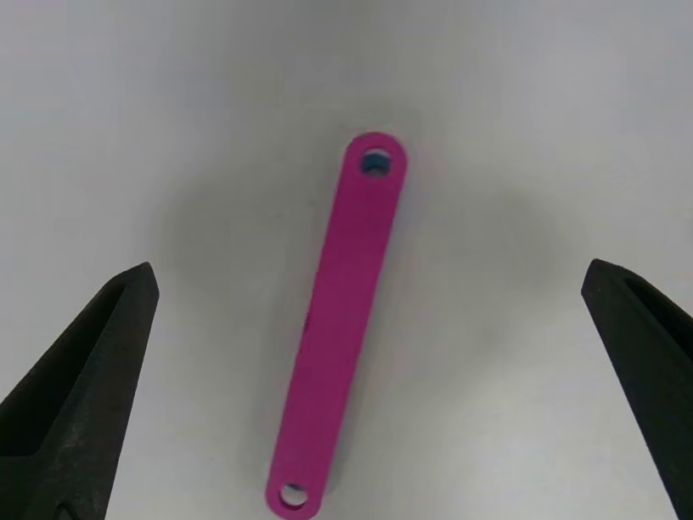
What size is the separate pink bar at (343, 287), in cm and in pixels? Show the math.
Physical size ≈ 13.1 cm
Edges: (287, 518), (382, 133)
Size in the image = √((382 - 287)² + (518 - 133)²) = 397 px
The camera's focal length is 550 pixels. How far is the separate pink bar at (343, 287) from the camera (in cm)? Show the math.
Distance from the camera = focal length · physical size / size in the image = 550 · 13.1 / 397 = 18.1 cm
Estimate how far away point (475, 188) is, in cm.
17.8
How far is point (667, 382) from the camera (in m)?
0.092
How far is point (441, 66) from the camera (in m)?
0.176
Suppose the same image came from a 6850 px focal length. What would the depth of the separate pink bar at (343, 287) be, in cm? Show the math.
Distance from the camera = focal length · physical size / size in the image = 6850 · 13.1 / 397 = 226.0 cm
